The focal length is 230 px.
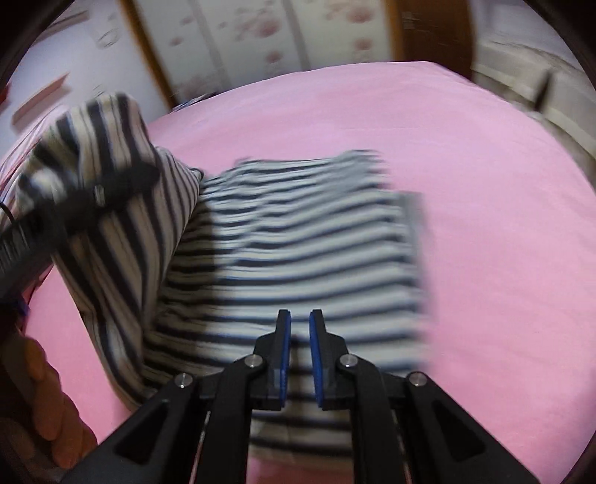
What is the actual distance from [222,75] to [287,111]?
1.654 metres

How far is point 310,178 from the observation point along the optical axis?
0.242m

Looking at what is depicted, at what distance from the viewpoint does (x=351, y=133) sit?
327 millimetres

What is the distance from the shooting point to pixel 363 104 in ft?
1.344

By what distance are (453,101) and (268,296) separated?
0.595m

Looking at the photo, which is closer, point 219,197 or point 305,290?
point 305,290

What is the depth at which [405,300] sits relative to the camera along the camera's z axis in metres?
0.146

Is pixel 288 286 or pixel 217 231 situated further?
pixel 217 231

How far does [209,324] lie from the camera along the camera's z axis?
0.172 meters

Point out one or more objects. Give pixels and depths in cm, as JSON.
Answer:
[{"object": "pink bed", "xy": [484, 223], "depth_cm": 17.0}]

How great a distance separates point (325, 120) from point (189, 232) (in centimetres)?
32.5

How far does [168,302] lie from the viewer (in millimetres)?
192

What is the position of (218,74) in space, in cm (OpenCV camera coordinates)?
(-69.5, -156.4, 141.0)

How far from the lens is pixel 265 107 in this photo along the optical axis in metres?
0.558

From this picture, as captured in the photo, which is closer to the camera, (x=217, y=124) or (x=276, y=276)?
(x=276, y=276)

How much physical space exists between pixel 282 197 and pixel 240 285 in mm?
105

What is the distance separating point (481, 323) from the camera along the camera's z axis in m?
0.126

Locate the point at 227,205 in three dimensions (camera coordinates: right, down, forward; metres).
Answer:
(-0.083, -0.058, 0.251)
